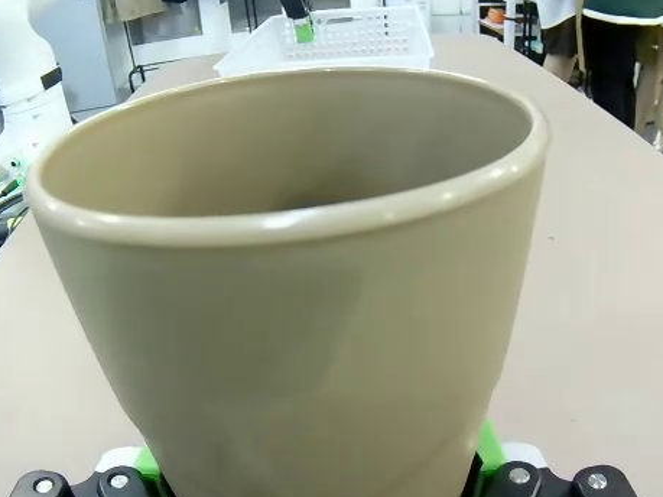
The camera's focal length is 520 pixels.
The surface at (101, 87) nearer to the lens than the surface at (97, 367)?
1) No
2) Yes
1
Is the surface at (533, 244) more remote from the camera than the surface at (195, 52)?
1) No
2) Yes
1
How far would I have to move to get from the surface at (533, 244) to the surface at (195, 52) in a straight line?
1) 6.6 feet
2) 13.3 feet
2
